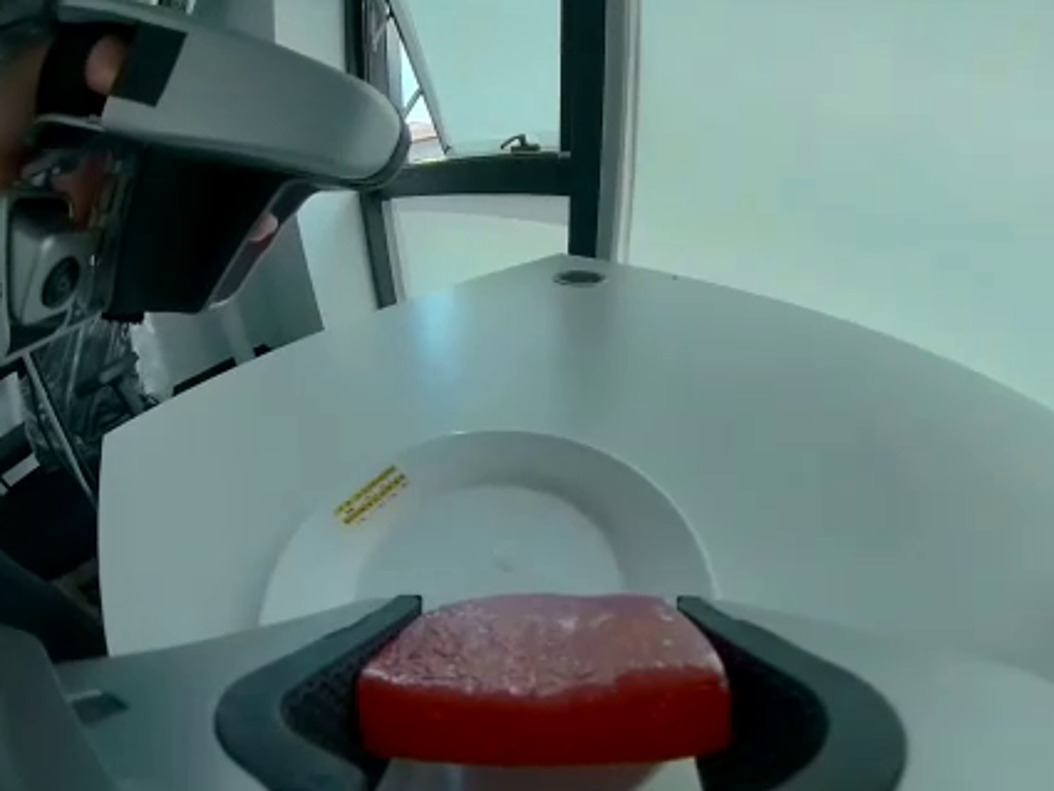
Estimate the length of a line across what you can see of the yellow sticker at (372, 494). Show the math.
Real size ≈ 3.2 cm
Edge pixels: (342, 519), (400, 472)
Size in pixels = √((400 - 342)² + (519 - 472)²) = 75 px
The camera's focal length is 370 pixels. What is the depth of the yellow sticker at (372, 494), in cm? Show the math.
Depth = focal length · real size / size in pixels = 370 · 3.2 / 75 = 15.8 cm
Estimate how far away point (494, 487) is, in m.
0.163
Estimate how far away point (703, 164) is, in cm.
65.4
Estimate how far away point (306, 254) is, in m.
1.085
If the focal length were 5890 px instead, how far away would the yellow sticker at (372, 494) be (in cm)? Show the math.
Depth = focal length · real size / size in pixels = 5890 · 3.2 / 75 = 251.3 cm
